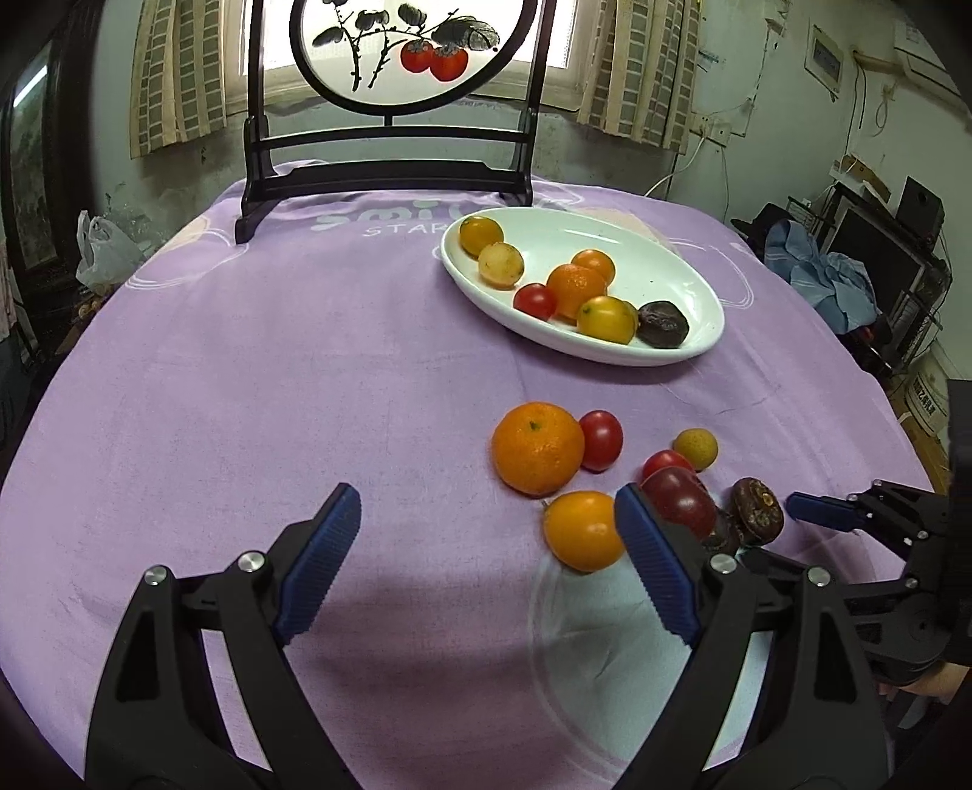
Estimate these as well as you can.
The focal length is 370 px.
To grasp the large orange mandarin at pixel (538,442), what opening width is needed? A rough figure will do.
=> 4 centimeters
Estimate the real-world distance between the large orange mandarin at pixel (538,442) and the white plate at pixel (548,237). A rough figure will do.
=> 28 centimeters
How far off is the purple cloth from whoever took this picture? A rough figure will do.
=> 21 centimeters
